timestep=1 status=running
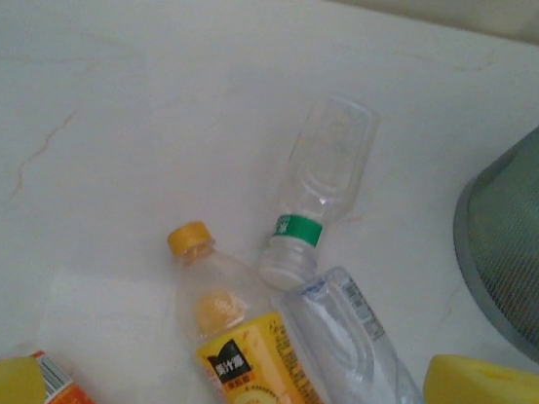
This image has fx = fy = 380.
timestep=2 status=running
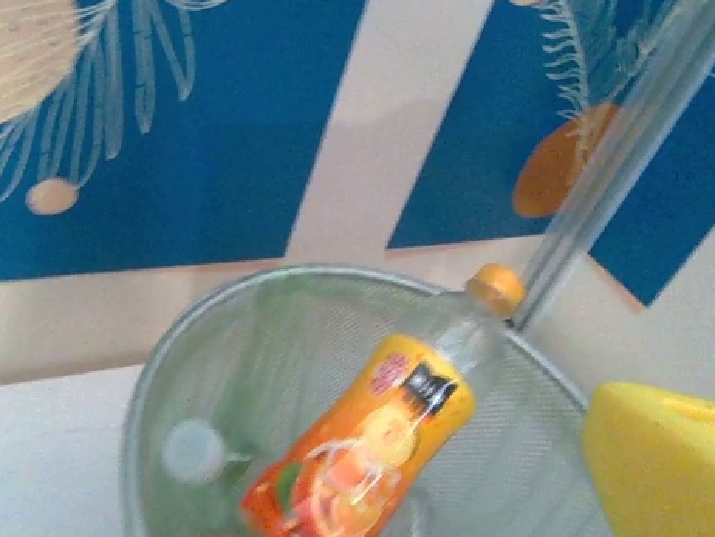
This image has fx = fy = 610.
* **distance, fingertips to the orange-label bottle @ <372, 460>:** 0.23 m
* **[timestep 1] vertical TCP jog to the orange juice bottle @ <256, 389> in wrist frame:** down by 0.11 m
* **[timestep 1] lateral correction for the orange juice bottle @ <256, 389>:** right
